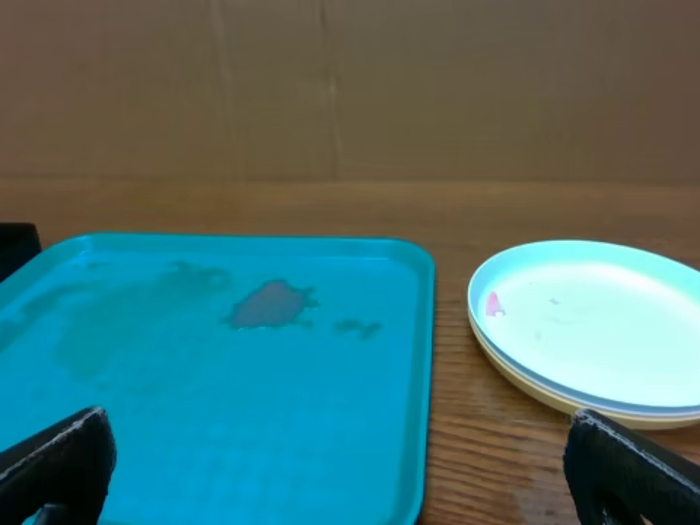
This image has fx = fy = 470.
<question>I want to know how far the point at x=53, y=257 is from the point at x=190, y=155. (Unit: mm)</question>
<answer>259 millimetres</answer>
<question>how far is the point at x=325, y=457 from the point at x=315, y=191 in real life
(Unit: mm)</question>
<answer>395 millimetres</answer>
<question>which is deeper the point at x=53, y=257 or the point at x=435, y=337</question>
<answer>the point at x=53, y=257</answer>
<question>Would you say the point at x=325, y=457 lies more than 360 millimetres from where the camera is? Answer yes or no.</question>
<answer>no</answer>
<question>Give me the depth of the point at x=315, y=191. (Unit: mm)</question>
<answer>614 millimetres</answer>
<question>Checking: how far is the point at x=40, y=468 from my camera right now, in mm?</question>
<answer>71 millimetres</answer>
